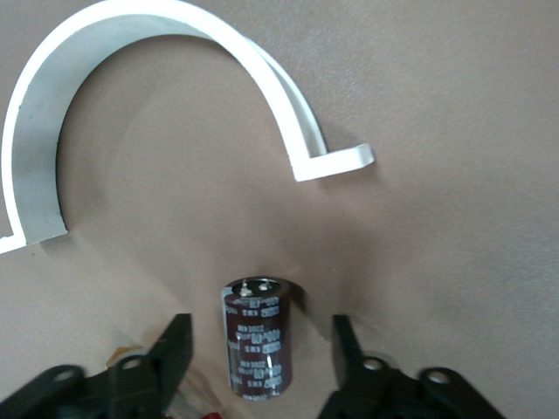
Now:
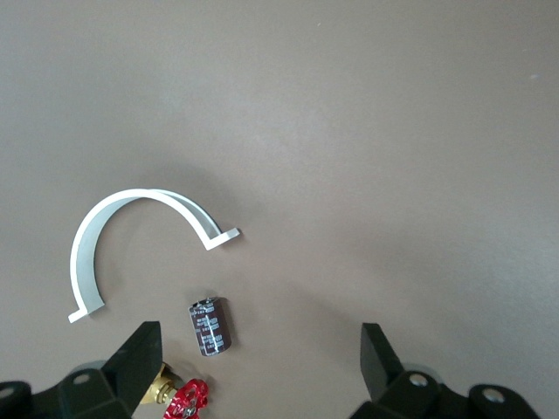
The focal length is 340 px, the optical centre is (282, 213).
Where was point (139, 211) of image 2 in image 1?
[160, 64]
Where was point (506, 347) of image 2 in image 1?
out of view
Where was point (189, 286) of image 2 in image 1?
[230, 243]
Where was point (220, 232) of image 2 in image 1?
[325, 148]
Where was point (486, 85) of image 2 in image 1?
out of view
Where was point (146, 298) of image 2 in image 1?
[141, 243]
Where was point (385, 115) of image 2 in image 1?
out of view
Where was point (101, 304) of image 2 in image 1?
[61, 231]
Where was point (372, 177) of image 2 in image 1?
out of view
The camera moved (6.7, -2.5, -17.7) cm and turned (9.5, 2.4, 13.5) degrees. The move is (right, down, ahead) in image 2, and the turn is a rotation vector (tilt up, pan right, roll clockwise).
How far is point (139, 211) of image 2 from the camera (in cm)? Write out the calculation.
In image 1: (160, 64)
Lens distortion: small
With the camera's turn undone = (160, 64) rotated by (-9.5, -2.4, -13.5) degrees = (126, 157)
Shift in y = 157 - 211 = -54 px
Pixels from centre = 157 - 213 = -56 px
Depth = (focal length × move down - pixels from centre × move ahead) / shift = (340 × (-2.5) - (-56) × (-17.7)) / (-54) = (-850 - 991.2) / (-54) = -1841.2 / (-54) = 34.1 cm
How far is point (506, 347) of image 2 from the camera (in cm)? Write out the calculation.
In image 1: out of view, so can't triangulate
Depth ≈ 27.8 cm
